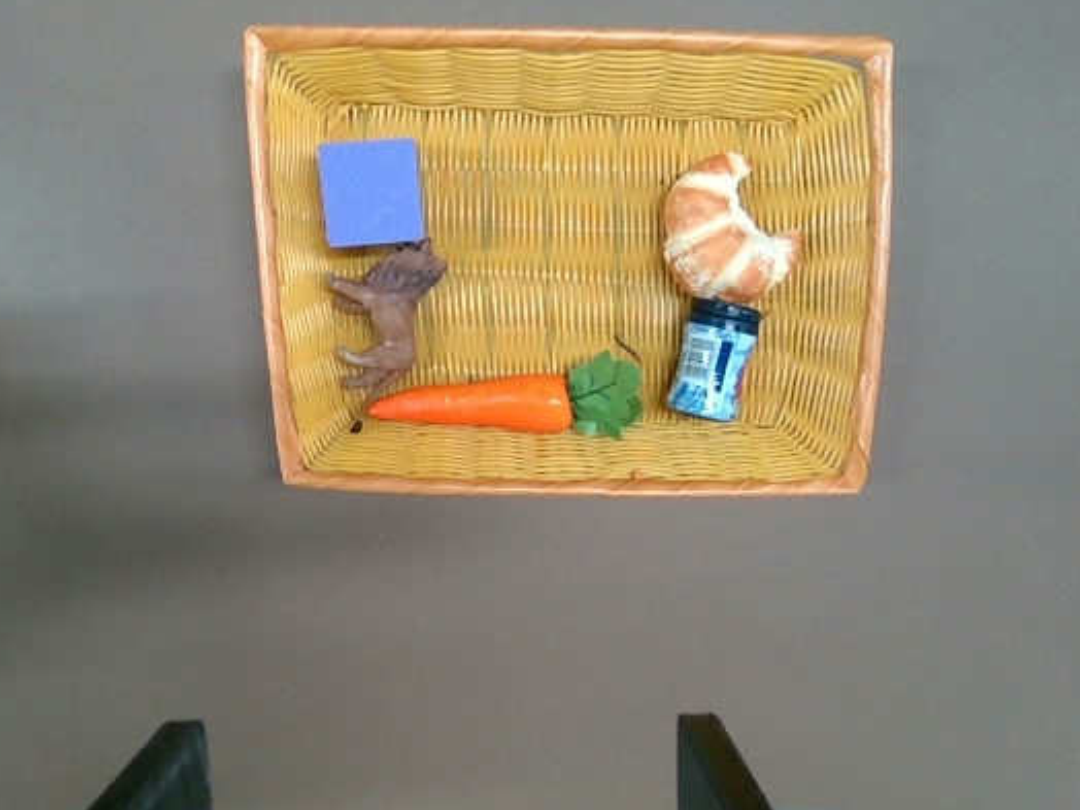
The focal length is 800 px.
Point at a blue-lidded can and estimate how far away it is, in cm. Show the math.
Pixel: (722, 330)
Opposite edges: (699, 417), (728, 303)
Apparent size = sqrt((728 - 699)^2 + (417 - 303)^2) = 118 px
Physical size ≈ 7.8 cm
Distance = focal length * physical size / apparent size = 800 * 7.8 / 118 = 52.9 cm
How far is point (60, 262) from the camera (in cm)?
55.7
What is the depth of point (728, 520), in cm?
59.9
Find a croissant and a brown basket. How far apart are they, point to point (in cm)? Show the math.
Croissant: pixel (722, 258), depth ≈ 51.6 cm
Brown basket: pixel (557, 135), depth ≈ 54.0 cm
Difference across the image ≈ 13.8 cm
Depth difference = 54.0 - 51.6 = 2.4 cm
Straight-line distance = sqrt(difference across the image^2 + depth difference^2) = sqrt(13.8^2 + 2.4^2) = 14.0 cm
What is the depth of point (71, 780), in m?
0.628
